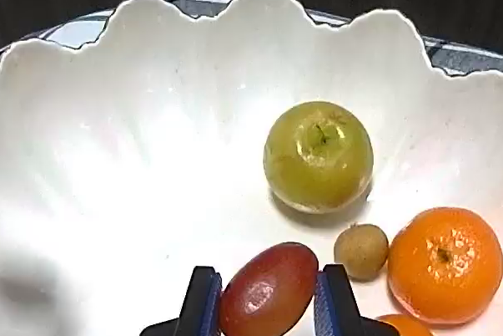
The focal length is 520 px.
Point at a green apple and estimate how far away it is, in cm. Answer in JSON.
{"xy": [319, 156], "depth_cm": 20.6}
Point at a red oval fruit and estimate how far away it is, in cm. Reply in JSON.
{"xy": [269, 292], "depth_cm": 11.5}
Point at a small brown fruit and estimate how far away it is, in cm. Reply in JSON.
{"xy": [360, 252], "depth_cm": 20.2}
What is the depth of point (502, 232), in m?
0.192
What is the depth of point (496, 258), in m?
0.178
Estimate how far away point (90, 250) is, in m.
0.224
